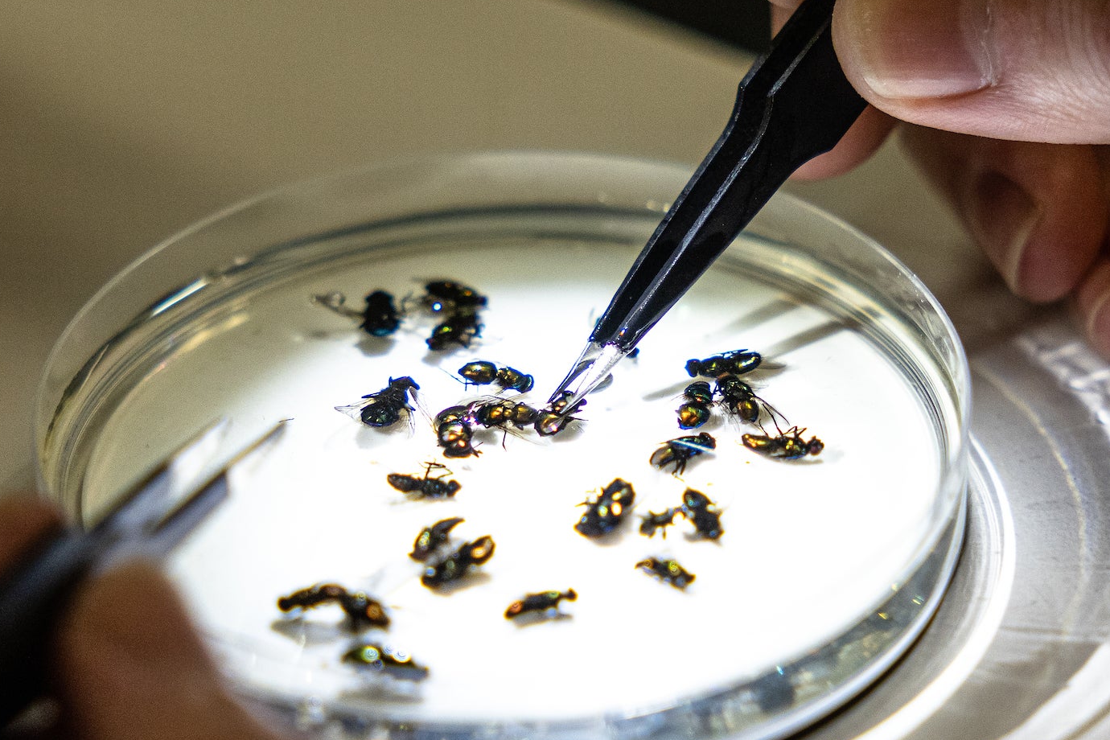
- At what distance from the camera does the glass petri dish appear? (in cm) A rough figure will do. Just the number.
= 18
